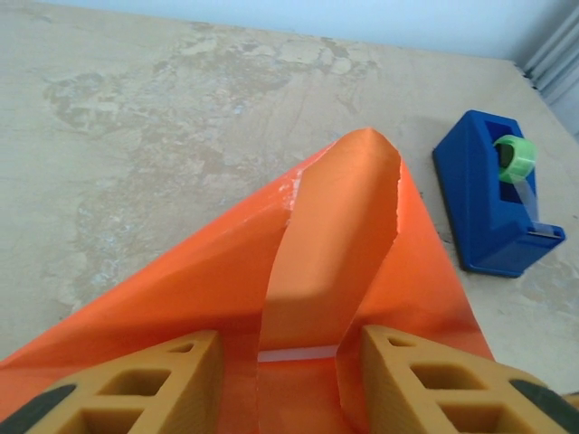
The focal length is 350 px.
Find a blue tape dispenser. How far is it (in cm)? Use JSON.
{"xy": [493, 203], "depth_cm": 30.5}
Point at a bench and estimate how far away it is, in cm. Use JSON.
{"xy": [136, 136], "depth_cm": 31.7}
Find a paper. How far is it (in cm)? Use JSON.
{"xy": [335, 208], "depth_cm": 8.1}
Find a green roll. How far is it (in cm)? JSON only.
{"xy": [514, 154], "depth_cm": 31.5}
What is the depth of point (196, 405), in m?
0.071
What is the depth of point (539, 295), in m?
0.330
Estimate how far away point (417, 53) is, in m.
0.527
